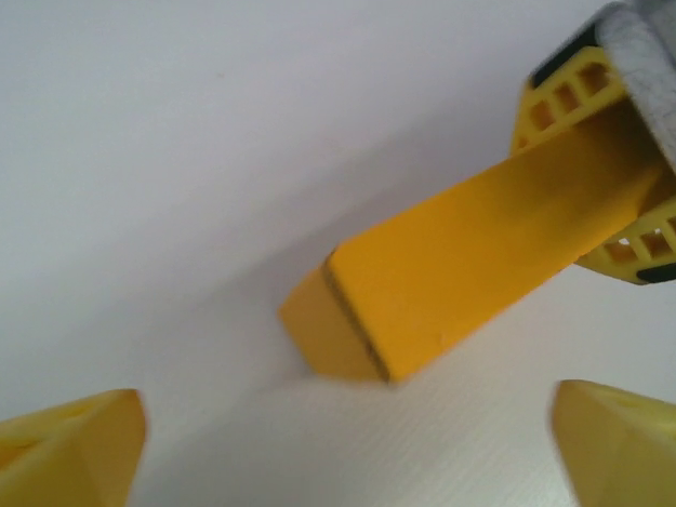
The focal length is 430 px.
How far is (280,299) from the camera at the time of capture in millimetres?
231

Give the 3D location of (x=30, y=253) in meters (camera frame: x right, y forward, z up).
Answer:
(-0.165, 0.223, 0.000)

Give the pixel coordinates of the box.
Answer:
(466, 264)

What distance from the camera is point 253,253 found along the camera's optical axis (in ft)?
0.800

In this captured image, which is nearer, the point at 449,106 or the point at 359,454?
the point at 359,454

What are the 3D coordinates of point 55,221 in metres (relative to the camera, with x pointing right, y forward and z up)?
(-0.160, 0.235, 0.018)

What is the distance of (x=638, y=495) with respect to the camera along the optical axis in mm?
68

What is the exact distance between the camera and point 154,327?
0.700ft

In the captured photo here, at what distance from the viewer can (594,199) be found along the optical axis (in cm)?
14.1

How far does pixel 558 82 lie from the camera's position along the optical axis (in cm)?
13.7

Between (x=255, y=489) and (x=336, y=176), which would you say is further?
(x=336, y=176)

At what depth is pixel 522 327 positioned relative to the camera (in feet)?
0.803

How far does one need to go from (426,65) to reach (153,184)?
0.249 metres

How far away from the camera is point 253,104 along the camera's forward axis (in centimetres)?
30.8

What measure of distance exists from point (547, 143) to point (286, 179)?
0.169 meters

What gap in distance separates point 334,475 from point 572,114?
0.568ft

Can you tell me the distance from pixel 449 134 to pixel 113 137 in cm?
23.7

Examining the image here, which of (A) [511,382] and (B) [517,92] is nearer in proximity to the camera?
(A) [511,382]
